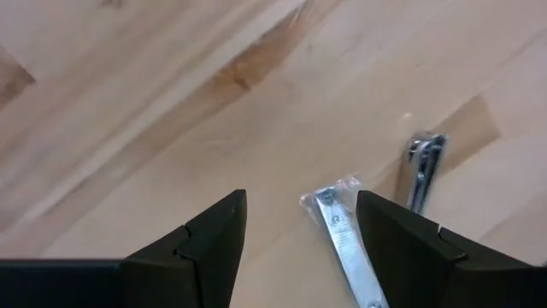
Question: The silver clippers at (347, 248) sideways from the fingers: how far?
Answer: right by 30 millimeters

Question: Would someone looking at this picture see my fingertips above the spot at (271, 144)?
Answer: no

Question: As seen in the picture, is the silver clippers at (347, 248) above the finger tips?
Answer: no

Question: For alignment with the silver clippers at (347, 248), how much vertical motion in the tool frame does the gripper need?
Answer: down by 45 millimeters

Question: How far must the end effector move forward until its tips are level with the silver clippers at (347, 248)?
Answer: 30 millimeters

